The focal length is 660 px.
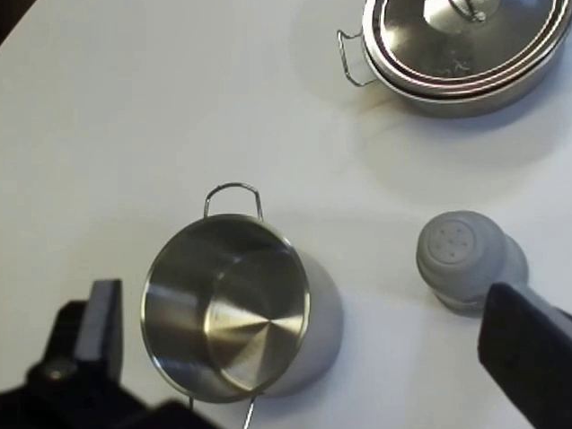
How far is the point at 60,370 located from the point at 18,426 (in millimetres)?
11

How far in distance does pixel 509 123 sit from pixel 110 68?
301 mm

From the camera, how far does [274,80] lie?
452mm

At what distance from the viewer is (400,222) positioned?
39.0 centimetres

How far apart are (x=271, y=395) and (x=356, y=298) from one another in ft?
0.240

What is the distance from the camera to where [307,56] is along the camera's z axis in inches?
17.58

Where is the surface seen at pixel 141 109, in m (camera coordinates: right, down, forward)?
(-0.110, -0.080, 0.494)

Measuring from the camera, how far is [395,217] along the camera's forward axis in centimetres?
39.2

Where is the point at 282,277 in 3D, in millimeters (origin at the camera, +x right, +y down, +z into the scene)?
(-3, 37, 393)

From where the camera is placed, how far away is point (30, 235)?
50.8 cm

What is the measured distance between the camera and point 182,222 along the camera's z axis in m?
0.451

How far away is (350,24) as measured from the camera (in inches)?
17.31

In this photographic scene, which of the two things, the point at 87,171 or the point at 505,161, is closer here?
the point at 505,161

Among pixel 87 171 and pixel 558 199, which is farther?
pixel 87 171

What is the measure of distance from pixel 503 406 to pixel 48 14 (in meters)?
0.473

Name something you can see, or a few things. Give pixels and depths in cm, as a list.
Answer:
- grey shaker (462,253): 30.3 cm
- lidded steel pot (470,12): 36.5 cm
- steel cup (224,308): 40.4 cm

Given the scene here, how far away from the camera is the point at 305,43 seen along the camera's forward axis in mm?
450

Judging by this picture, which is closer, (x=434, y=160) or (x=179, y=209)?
(x=434, y=160)
